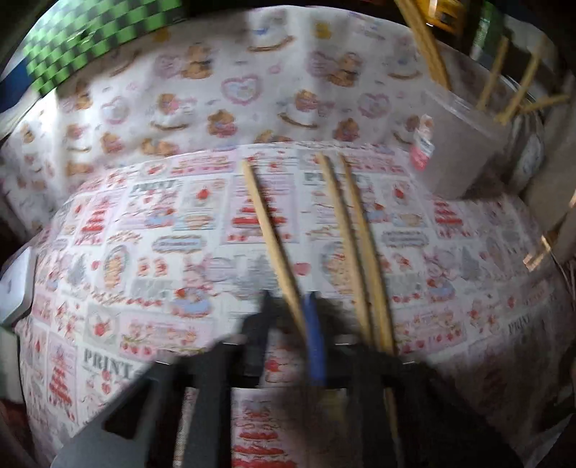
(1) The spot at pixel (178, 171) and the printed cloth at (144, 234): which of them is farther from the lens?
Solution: That's the spot at pixel (178, 171).
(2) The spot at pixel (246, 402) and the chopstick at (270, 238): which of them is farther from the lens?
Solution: That's the chopstick at (270, 238).
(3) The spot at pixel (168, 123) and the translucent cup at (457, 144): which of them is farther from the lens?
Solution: That's the spot at pixel (168, 123).
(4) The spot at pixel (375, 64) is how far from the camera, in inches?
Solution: Maybe 6 in.
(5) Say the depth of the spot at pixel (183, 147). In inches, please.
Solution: 8 in, roughly.
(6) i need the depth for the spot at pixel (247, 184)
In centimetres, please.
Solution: It's 18 cm away.
